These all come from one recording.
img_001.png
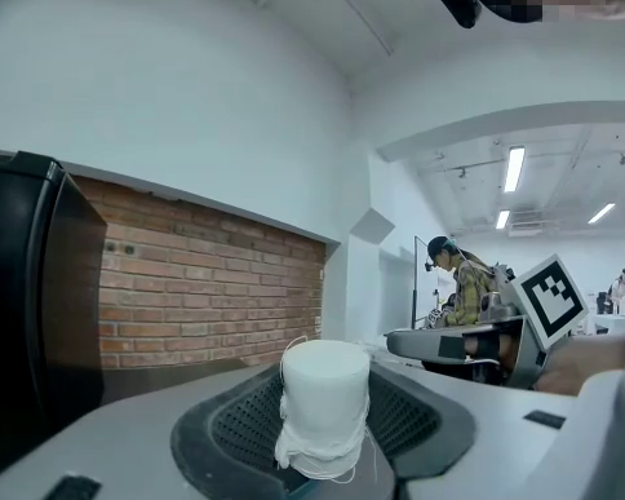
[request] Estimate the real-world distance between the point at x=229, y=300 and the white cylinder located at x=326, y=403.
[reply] 856 mm or so.
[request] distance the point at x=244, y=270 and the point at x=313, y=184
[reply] Approximately 621 mm.
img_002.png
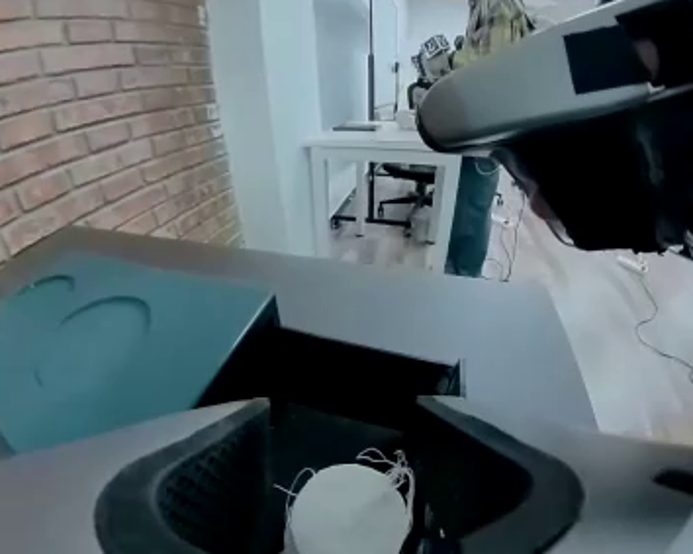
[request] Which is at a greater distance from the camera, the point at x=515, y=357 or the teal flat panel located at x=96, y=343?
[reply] That would be the point at x=515, y=357.
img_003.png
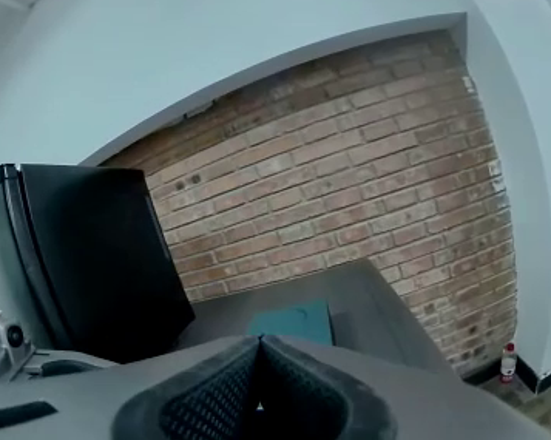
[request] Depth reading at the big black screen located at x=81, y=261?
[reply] Maybe 352 mm.
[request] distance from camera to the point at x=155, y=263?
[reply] Roughly 545 mm.
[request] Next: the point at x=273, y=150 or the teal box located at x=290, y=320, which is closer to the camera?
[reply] Going with the teal box located at x=290, y=320.
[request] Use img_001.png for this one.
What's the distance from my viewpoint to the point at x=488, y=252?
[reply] Around 3714 mm.
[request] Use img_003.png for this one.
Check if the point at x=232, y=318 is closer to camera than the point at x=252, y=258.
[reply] yes
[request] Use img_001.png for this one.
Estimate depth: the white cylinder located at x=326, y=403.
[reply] It's 86 mm away.
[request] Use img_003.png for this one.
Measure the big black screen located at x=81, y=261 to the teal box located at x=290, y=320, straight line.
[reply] Estimated: 402 mm.
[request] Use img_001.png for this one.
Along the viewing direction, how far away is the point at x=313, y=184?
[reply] Somewhere near 1121 mm.
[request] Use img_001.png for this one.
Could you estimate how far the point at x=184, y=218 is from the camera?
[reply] 738 mm from the camera.
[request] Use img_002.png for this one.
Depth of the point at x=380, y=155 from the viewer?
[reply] 984 mm from the camera.
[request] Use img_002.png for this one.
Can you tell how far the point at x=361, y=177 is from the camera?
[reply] It's roughly 1717 mm from the lens.
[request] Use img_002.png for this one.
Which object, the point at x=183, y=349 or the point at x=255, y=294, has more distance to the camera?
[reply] Looks like the point at x=255, y=294.
